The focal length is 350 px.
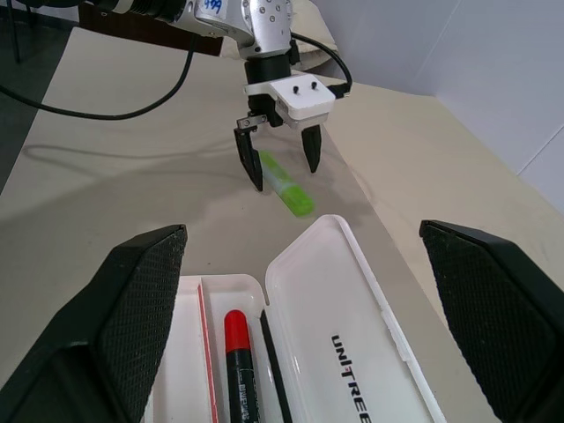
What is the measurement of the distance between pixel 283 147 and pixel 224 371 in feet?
1.046

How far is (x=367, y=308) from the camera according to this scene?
0.213m

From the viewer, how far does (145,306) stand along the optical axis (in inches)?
2.83

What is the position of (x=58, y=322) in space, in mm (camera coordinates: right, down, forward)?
(-37, 19, 58)

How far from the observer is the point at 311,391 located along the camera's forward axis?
0.763ft

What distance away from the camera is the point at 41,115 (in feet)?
1.282

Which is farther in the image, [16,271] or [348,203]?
[348,203]

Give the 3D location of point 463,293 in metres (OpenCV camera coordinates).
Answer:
(0.044, 0.019, 0.081)

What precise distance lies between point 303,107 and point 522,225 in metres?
0.428

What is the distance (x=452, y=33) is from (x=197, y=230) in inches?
31.46

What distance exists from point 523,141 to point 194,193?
636 mm

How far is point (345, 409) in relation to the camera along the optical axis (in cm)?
20.9

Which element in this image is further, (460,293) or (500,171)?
(500,171)

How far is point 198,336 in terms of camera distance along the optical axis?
255mm

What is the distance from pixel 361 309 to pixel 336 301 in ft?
0.072

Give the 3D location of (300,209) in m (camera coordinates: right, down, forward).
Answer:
(0.026, -0.002, 0.384)

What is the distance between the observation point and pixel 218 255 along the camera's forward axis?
31.9 centimetres

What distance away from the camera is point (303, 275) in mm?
265

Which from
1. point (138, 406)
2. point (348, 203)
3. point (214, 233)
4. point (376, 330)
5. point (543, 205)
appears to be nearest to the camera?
point (138, 406)

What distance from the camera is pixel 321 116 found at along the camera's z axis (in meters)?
0.329

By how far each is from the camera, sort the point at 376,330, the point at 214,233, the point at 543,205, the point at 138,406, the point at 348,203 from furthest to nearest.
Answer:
the point at 543,205, the point at 348,203, the point at 214,233, the point at 376,330, the point at 138,406

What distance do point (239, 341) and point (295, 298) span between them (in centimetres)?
5.2
